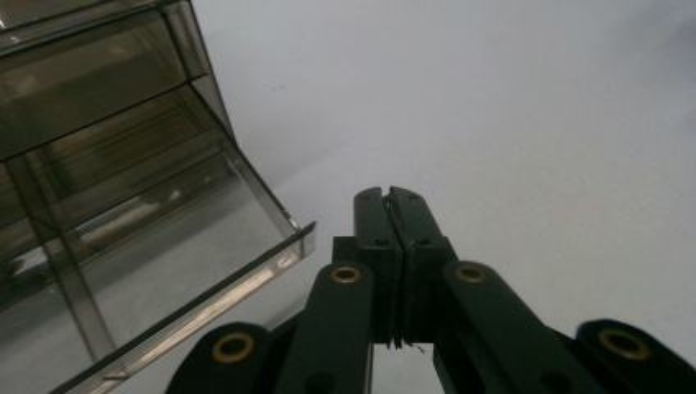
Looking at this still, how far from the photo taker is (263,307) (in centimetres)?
17.1

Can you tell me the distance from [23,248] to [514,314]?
0.22 m

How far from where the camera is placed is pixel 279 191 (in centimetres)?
20.3

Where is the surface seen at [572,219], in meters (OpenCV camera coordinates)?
(0.130, 0.013, 0.206)

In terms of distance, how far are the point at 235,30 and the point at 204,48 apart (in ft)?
0.51

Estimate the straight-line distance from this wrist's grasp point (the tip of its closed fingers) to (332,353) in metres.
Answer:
0.06

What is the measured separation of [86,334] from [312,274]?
10.5cm

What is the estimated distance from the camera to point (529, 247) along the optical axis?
0.20m

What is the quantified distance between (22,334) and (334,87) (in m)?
0.21

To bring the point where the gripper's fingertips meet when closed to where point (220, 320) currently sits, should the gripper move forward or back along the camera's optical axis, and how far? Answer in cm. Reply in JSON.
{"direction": "forward", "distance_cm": 5.3}

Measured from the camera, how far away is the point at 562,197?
0.699 ft

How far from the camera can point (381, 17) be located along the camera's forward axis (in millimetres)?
290

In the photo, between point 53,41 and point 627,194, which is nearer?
point 53,41

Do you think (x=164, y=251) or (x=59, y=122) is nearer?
(x=59, y=122)

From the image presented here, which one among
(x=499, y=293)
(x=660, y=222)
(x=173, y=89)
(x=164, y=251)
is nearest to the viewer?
(x=499, y=293)

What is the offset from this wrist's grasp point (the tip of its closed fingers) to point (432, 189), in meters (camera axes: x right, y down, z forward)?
(0.040, -0.012, 0.097)

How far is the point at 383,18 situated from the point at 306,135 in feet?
0.45

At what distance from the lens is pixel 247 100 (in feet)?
0.77

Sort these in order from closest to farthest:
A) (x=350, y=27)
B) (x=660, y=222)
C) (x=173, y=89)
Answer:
1. (x=173, y=89)
2. (x=660, y=222)
3. (x=350, y=27)

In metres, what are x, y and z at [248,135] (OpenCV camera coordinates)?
(-0.062, -0.039, 0.222)

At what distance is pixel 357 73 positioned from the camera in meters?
0.26

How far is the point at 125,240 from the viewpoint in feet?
0.60

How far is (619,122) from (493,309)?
25.8cm

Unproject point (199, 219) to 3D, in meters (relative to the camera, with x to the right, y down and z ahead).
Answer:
(-0.080, 0.012, 0.192)

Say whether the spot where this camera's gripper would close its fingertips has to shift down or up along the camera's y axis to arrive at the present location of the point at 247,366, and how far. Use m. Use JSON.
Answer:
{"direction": "down", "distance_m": 0.018}

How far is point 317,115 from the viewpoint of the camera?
0.23 m

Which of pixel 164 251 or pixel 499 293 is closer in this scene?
pixel 499 293
